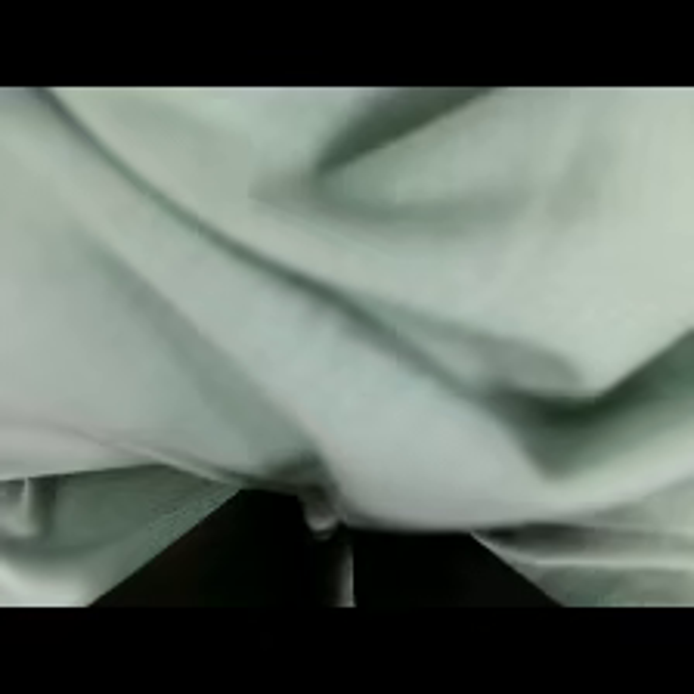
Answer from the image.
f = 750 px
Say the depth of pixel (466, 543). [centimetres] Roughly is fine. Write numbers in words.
Twelve centimetres.
